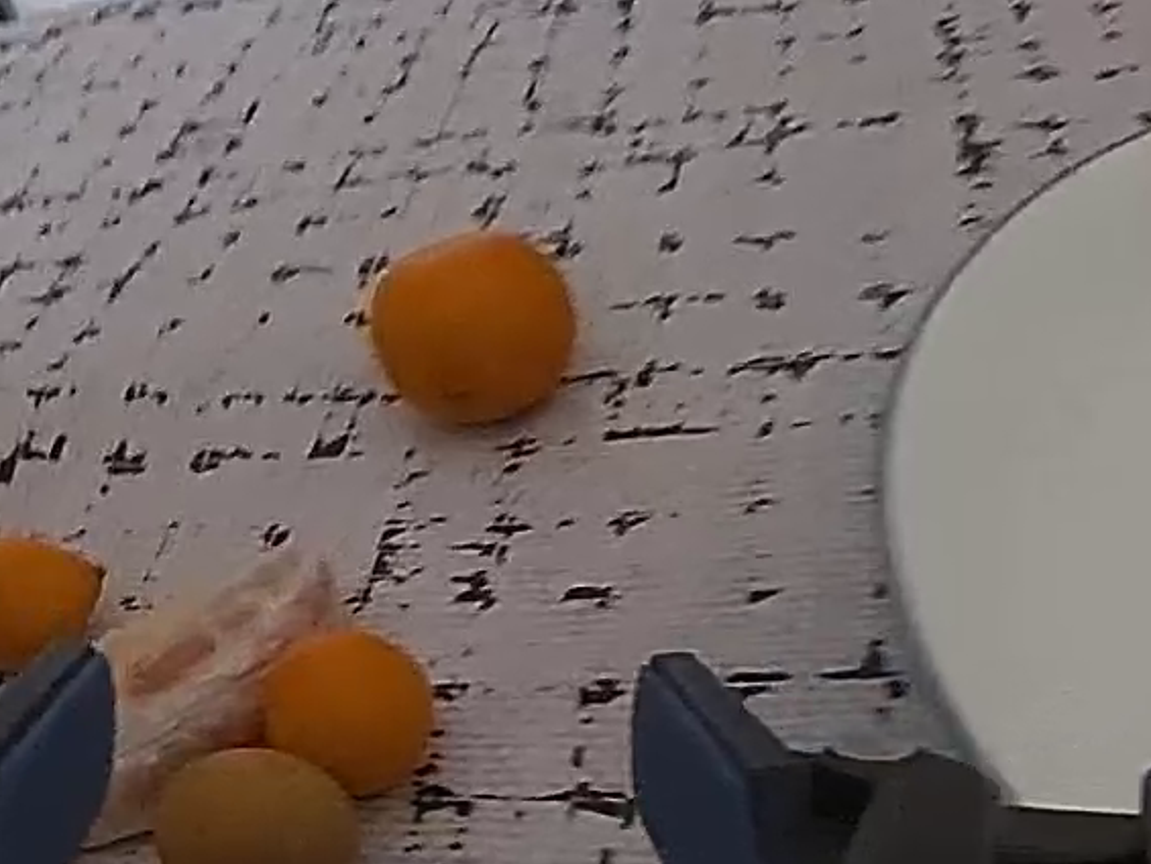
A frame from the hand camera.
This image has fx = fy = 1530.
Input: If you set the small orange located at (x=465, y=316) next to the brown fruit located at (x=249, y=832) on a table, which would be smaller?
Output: The brown fruit
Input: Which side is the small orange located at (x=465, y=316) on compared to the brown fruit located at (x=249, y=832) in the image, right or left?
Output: Right
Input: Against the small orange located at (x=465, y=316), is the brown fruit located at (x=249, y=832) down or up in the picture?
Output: Down
